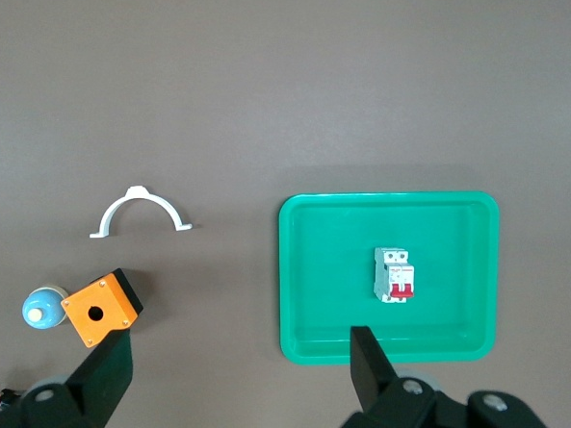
the green tray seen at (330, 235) left or right of hand:
Right
the green tray depth along approach from the gripper tips:
41.4 centimeters
